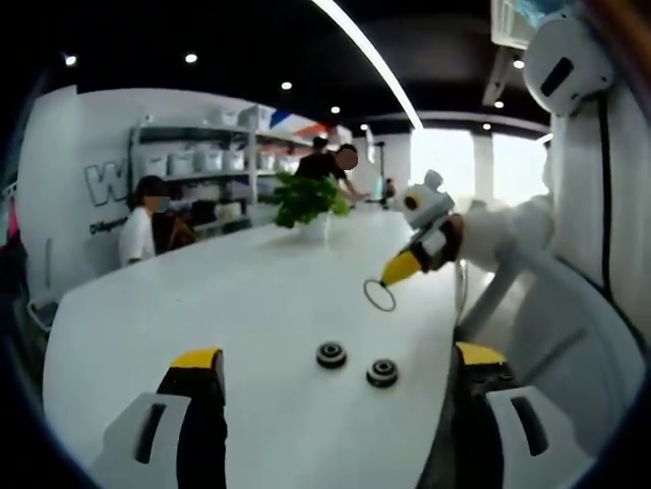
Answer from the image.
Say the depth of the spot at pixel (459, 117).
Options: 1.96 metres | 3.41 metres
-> 3.41 metres
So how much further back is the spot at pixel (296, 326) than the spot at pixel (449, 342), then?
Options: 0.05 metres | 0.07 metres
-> 0.07 metres
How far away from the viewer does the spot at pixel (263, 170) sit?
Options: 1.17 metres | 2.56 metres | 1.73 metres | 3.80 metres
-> 2.56 metres
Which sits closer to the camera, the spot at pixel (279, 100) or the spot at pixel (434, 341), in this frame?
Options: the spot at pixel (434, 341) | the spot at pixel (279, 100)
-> the spot at pixel (434, 341)
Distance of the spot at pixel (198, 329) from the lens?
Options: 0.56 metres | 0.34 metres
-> 0.34 metres
